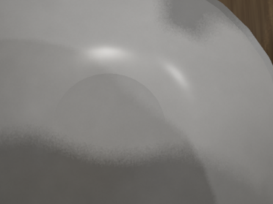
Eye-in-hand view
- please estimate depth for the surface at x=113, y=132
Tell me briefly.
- About 22.4 centimetres.
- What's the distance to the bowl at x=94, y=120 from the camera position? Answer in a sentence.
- It's roughly 22.3 centimetres from the lens.
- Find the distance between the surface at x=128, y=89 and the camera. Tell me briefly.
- About 21.9 centimetres.
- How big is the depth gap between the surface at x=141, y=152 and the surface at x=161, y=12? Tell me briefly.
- Approximately 4.7 centimetres.
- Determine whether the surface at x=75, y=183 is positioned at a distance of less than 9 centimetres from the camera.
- No
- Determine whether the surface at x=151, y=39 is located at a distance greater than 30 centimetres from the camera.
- No
